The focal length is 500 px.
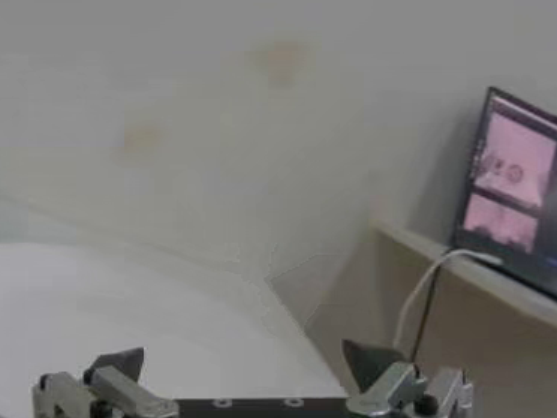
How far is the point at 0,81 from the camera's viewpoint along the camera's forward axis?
2.079ft

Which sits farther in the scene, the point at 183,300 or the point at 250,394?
the point at 183,300

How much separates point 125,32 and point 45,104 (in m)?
0.147

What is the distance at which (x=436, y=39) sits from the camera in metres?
0.818

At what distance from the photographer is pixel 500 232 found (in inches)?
31.91

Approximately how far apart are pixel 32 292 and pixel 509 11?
2.703ft

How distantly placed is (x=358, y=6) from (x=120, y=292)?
21.72 inches

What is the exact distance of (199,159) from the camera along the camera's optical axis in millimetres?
737

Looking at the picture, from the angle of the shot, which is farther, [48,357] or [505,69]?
[505,69]

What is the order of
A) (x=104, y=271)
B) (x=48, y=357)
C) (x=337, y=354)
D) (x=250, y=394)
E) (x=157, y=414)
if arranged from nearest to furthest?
1. (x=157, y=414)
2. (x=48, y=357)
3. (x=250, y=394)
4. (x=104, y=271)
5. (x=337, y=354)

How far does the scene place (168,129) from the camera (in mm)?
715

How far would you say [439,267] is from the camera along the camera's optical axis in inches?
25.15

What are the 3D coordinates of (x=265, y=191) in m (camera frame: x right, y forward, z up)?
(-0.022, 0.779, 0.027)

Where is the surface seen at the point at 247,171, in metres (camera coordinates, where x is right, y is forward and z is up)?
(-0.049, 0.764, 0.057)

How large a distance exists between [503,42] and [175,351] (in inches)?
28.99

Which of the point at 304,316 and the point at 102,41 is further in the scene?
the point at 304,316

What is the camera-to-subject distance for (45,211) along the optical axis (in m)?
0.678

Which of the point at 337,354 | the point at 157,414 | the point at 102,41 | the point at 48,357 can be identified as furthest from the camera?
the point at 337,354

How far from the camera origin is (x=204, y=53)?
0.710 metres

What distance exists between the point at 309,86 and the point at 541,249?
45.8cm

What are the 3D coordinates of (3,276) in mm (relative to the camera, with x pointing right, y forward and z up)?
(-237, 399, -58)

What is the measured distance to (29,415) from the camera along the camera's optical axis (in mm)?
244

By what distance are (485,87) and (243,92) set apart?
410mm
